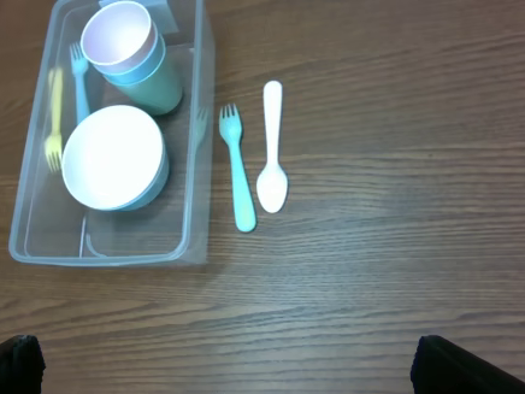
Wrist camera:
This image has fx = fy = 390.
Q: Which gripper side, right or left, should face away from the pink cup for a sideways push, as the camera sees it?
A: Right
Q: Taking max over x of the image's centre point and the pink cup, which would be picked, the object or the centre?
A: The centre
